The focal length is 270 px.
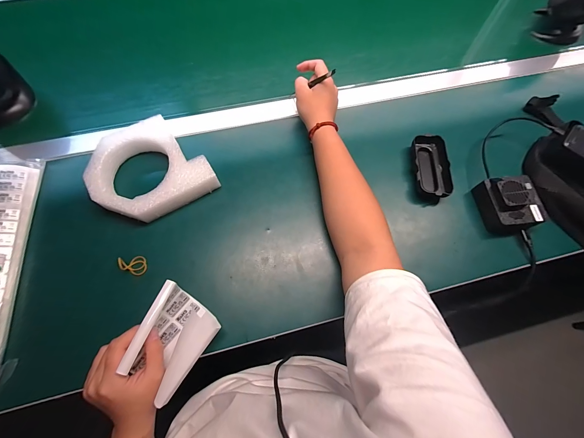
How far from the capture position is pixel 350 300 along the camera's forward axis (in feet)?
0.963

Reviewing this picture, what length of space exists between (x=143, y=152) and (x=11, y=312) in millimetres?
279

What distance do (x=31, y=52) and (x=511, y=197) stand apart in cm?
88.4

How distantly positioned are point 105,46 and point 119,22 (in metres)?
0.071

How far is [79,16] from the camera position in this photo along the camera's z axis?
583 mm

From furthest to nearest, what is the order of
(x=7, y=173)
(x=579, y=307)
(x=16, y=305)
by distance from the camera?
(x=579, y=307) > (x=7, y=173) > (x=16, y=305)

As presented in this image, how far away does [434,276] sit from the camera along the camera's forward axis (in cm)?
39.7

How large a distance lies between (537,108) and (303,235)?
0.490 meters

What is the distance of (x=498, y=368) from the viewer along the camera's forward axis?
3.578ft

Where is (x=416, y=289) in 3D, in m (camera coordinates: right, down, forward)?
(0.129, 0.073, 0.278)

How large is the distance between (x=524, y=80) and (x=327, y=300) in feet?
2.205

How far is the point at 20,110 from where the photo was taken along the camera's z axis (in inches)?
18.69

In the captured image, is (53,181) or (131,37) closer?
(53,181)

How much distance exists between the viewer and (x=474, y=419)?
165mm

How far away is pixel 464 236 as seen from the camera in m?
0.416

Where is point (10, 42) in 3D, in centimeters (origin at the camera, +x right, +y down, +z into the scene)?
(-53.8, -33.6, 51.2)

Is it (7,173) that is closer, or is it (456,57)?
(7,173)

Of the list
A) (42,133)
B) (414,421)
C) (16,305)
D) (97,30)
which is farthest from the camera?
(97,30)

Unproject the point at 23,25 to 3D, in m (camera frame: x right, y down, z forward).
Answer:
(-0.534, -0.385, 0.534)

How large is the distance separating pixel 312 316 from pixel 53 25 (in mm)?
778

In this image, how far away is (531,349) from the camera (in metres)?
1.097

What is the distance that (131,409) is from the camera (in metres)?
0.299

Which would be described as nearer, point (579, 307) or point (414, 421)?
point (414, 421)
